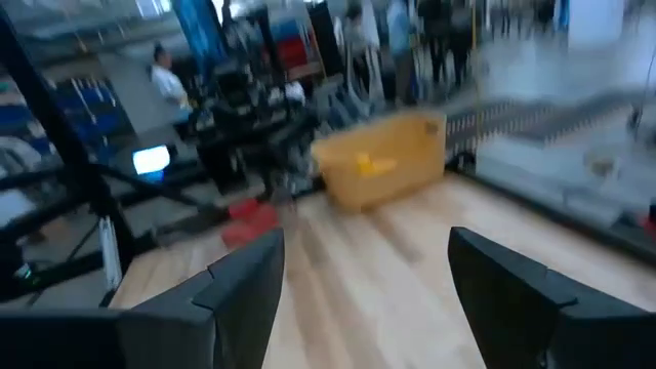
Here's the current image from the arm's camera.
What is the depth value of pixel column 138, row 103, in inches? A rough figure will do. 173
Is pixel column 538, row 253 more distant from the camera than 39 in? No
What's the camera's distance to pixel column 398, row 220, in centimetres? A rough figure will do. 62
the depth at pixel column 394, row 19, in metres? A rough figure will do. 4.57
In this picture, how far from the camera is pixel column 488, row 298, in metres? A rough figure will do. 0.08
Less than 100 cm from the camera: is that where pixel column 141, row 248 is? Yes
